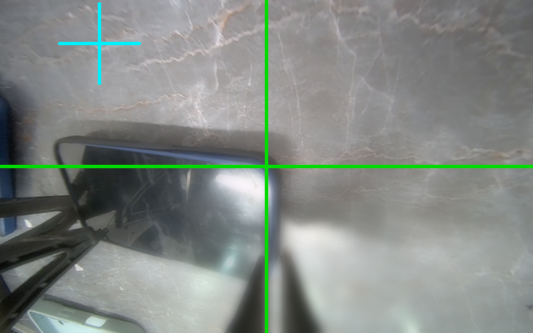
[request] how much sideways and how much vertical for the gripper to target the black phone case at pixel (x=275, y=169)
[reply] 0.2 centimetres right; 3.8 centimetres up.
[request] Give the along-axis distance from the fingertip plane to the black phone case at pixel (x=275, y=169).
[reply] Approx. 2.5 centimetres.
